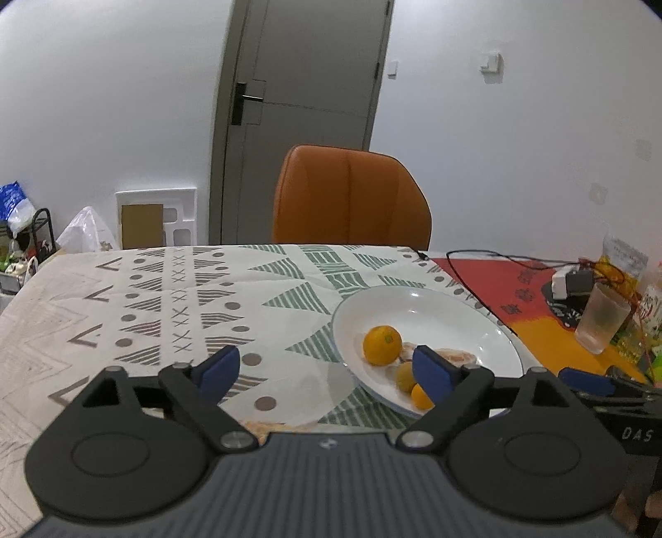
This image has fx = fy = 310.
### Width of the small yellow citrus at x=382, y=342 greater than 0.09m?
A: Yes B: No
B

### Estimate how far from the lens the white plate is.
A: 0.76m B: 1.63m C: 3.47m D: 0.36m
D

